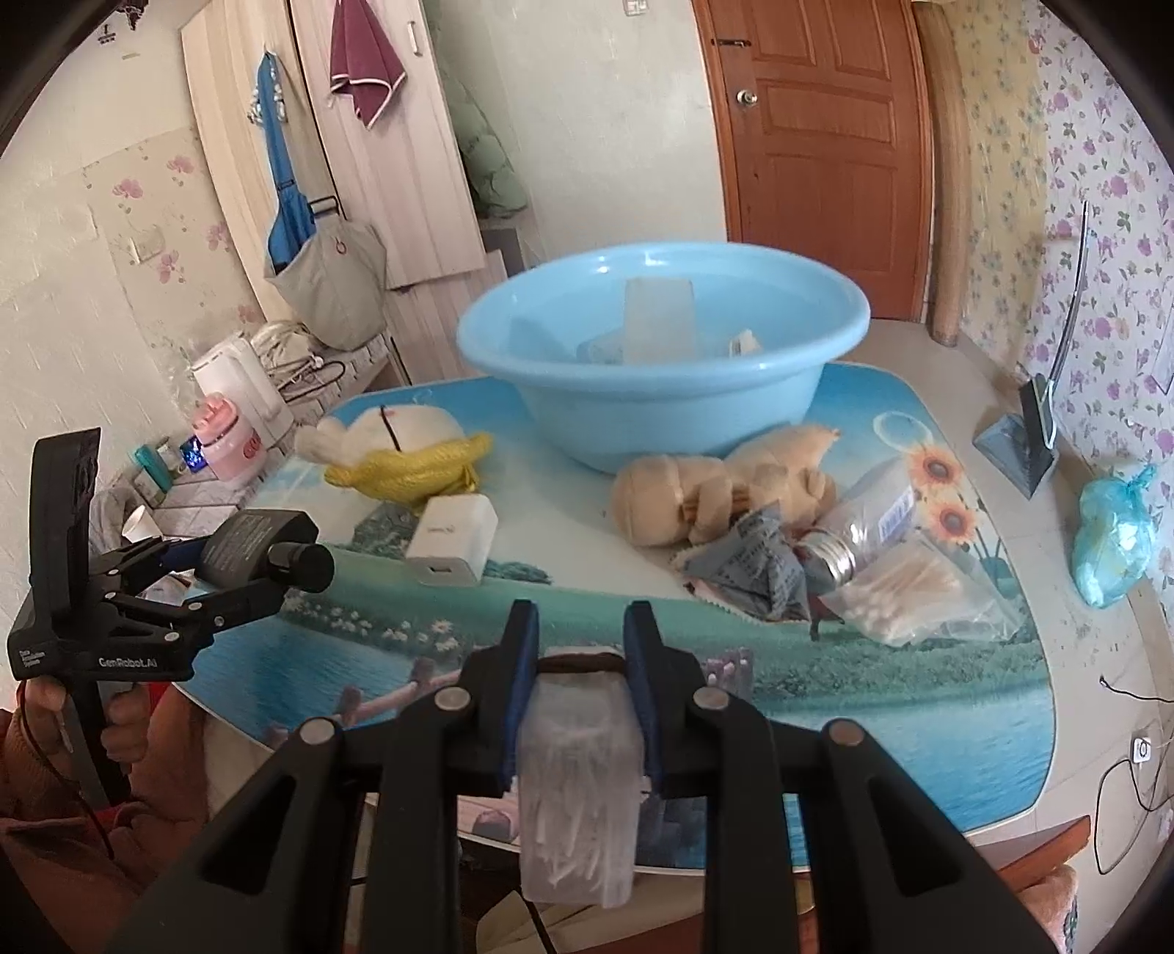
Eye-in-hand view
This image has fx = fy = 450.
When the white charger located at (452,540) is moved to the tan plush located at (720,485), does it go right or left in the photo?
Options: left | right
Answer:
right
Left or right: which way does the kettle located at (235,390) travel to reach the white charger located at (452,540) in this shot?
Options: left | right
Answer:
right
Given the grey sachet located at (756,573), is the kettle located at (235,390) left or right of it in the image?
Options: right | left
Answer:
left
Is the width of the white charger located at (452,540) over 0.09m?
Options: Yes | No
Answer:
No
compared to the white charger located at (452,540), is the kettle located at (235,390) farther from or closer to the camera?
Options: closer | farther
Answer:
farther
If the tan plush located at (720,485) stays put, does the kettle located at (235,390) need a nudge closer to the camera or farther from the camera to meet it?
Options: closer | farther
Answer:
closer
